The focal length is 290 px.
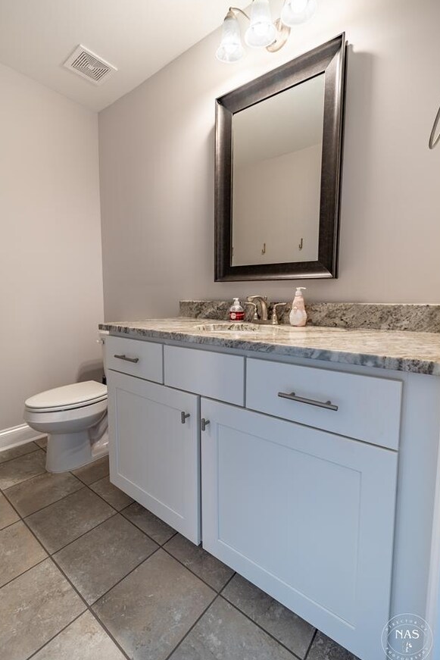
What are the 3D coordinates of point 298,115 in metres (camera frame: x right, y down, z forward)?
(0.33, -0.92, 1.22)

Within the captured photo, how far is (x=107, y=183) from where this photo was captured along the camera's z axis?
7.03ft

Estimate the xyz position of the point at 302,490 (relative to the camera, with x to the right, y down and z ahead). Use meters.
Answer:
(0.22, 0.42, 0.77)

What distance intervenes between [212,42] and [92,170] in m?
1.20

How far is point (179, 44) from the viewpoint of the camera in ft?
5.05

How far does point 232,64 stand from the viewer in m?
1.40

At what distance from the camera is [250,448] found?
2.84 ft

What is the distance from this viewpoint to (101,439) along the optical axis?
1836 mm

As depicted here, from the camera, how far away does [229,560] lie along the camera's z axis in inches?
38.2

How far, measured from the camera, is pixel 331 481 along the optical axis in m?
0.72

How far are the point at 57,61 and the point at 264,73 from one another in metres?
1.30

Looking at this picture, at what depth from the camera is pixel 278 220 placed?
1330 mm

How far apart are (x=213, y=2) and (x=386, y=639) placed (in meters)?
2.36

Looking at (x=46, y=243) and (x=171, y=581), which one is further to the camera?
(x=46, y=243)

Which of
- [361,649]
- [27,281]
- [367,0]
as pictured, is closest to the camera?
[361,649]

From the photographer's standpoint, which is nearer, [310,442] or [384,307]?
[310,442]

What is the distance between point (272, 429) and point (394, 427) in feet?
0.99

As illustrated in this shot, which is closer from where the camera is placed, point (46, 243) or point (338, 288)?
point (338, 288)

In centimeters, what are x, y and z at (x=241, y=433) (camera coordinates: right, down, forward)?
(7, 31, 88)

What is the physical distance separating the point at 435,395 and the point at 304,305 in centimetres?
68

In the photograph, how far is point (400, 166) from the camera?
1.01 meters

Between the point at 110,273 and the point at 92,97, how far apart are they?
1.22m

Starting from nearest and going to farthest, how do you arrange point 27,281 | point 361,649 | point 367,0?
1. point 361,649
2. point 367,0
3. point 27,281
